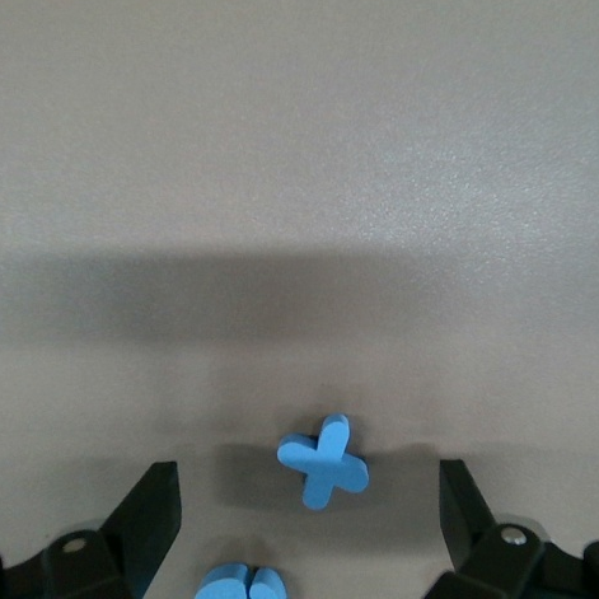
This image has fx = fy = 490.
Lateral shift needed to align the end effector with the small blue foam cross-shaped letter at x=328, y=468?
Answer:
0.7 centimeters right, more or less.
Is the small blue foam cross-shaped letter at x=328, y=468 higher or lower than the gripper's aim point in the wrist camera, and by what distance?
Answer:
Target offset 0.7 centimeters up.
